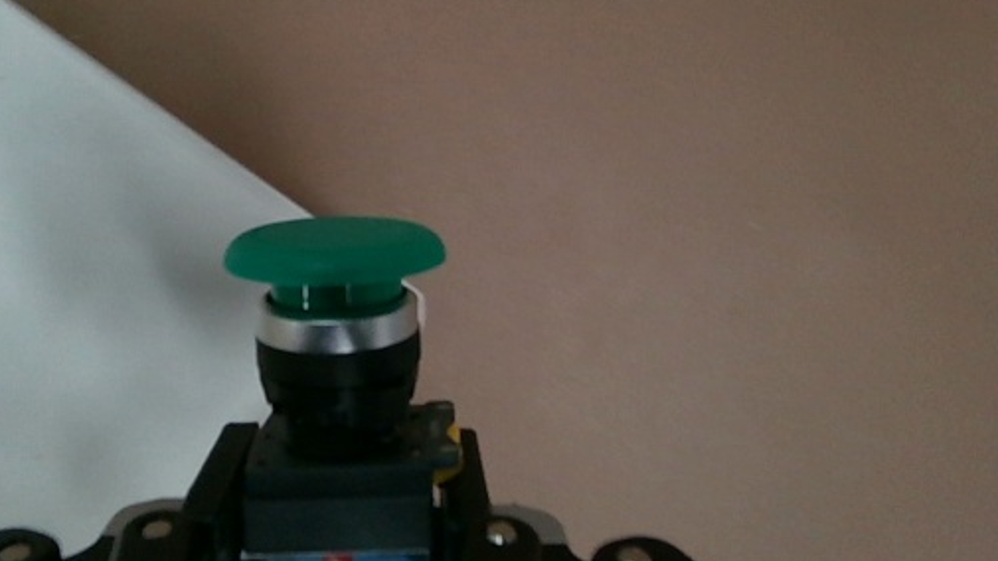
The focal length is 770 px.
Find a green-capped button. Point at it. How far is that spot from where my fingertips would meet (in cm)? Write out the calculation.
Where the fingertips would meet: at (353, 472), depth ≈ 16.4 cm
Green-capped button: at (327, 265), depth ≈ 14.0 cm
Forward = object depth − fingertip depth = 14.0 − 16.4 = -2.4 cm
Right of the fingertips ≈ -0.3 cm
Down from the fingertips ≈ -4.7 cm
Total distance = √(forward² + right² + down²) = √((-2.4)² + (-0.3)² + (-4.7)²) = 5.3 cm
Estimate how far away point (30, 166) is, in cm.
29.0
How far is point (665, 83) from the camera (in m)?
0.362
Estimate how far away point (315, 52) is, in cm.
36.0
